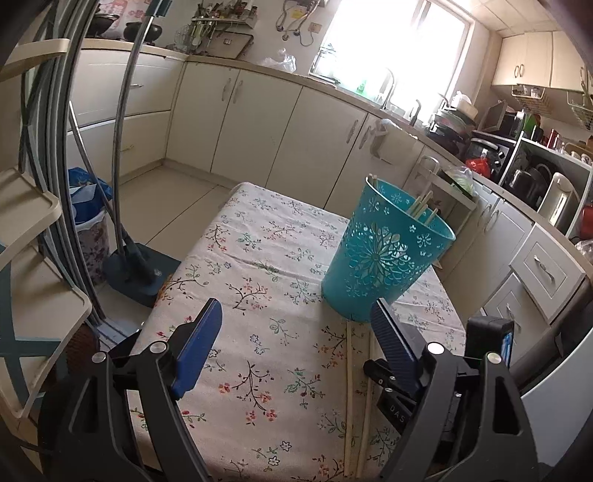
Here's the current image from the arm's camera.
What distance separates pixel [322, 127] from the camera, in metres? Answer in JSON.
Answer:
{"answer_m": 1.122}
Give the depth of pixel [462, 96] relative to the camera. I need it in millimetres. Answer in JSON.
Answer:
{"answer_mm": 1081}
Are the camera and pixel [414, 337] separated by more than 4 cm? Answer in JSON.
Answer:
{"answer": true}
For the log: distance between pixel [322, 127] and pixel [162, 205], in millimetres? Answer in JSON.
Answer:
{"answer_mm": 940}
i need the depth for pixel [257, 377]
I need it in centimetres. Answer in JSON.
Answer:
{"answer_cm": 17.9}
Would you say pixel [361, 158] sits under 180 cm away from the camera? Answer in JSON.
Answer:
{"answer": true}
